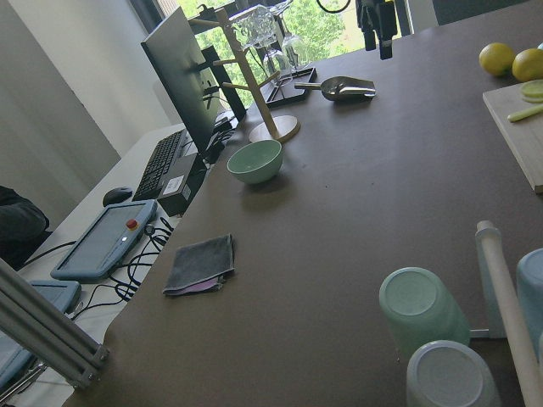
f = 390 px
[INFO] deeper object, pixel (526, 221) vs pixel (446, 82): Pixel (446, 82)
